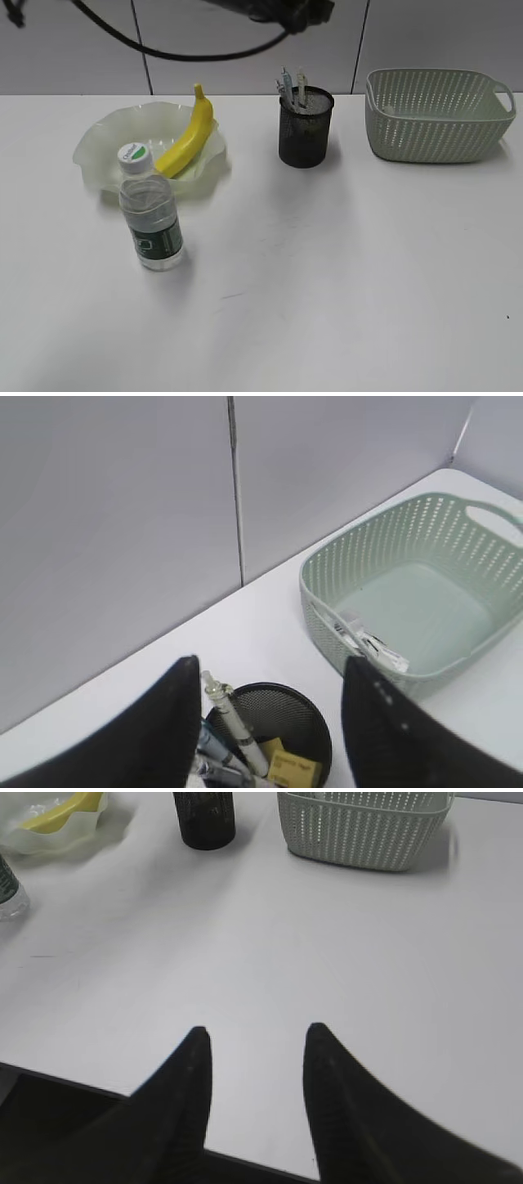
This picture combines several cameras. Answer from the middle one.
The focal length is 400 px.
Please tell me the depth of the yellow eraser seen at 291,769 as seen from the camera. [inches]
About 10.5 in from the camera.
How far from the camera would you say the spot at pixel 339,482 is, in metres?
0.468 m from the camera.
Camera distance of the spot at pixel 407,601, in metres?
That's 0.441 m.
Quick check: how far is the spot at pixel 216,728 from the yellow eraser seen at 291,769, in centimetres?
roughly 5.7 cm
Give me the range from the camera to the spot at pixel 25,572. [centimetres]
It's about 28.1 cm away.
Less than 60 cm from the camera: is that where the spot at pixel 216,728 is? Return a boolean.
true
